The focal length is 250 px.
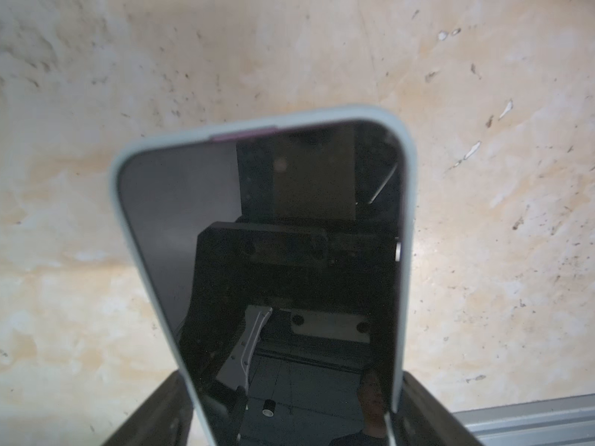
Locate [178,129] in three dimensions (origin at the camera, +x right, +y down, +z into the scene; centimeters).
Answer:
(-5.3, -3.9, 11.0)

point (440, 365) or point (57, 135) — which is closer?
point (57, 135)

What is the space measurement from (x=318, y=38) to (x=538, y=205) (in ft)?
0.474

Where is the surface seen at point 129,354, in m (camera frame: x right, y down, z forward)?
(-0.103, 0.076, 0.143)

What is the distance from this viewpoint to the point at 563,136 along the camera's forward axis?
0.447 ft

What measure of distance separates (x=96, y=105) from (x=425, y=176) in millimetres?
154

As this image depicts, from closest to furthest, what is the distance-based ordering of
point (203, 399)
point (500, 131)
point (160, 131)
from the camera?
point (203, 399)
point (160, 131)
point (500, 131)

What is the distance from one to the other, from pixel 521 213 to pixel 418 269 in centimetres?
6.2

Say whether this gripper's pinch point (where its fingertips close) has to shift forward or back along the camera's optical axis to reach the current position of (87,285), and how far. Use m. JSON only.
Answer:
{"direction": "forward", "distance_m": 0.033}

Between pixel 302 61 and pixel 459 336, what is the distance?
0.184m

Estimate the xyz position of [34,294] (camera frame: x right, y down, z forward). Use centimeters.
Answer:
(-14.1, 3.6, 12.3)

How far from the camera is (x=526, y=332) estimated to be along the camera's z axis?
180mm

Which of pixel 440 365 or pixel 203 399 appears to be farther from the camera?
pixel 440 365

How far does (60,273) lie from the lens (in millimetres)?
122

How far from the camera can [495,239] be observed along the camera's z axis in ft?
0.495

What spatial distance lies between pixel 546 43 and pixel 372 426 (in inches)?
6.62

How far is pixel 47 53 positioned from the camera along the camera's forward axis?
94 millimetres

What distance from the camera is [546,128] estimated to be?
133 mm

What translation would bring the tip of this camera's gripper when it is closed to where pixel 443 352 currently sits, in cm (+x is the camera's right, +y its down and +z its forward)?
(10.6, 3.0, 8.3)

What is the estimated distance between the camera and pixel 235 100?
0.109 m

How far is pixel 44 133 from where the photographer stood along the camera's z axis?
0.102m

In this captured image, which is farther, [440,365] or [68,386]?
[440,365]

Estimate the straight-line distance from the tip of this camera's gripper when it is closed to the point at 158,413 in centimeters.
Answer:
4.3

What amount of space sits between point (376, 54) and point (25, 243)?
7.29 inches

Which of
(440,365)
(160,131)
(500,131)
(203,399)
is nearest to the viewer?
(203,399)

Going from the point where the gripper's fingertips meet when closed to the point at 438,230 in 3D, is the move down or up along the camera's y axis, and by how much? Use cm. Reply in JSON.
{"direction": "up", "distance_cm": 5.0}

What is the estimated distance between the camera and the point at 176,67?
10.2 cm
